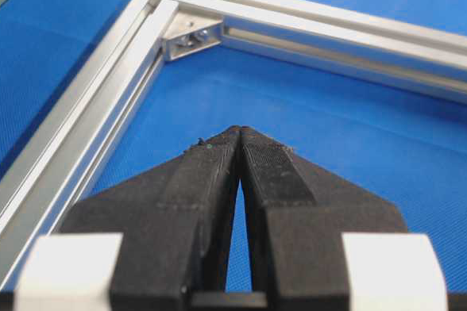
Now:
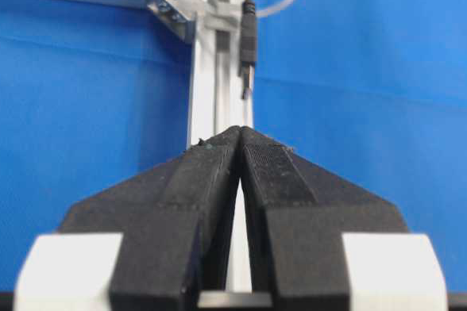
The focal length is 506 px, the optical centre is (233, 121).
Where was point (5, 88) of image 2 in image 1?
[378, 176]
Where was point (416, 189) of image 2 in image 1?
out of view
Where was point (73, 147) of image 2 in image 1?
[451, 249]
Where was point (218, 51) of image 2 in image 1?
out of view
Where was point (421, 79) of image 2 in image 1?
out of view
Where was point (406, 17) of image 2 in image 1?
out of view
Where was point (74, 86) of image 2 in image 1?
[442, 184]
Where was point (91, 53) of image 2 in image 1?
[453, 151]
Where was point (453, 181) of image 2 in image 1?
out of view
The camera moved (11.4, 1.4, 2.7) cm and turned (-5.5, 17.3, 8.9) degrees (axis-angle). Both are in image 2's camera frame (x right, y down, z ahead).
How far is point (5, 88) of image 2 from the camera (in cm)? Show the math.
Match in image 1: (378, 176)
Lens distortion: small
With the camera's turn undone = (378, 176) rotated by (5.5, -17.3, -8.9) degrees = (224, 115)
Parallax in x = 224 - 5 = 219 px
Pixels from centre = 224 - 233 = -9 px
Depth = (focal length * move right - pixels from centre * move ahead) / parallax = (506 * 11.4 - (-9) * 2.7) / 219 = (5768.4 - (-24.3)) / 219 = 5792.7 / 219 = 26.5 cm
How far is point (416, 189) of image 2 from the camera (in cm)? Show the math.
Match in image 1: out of view, so can't triangulate
Depth ~ 27.1 cm
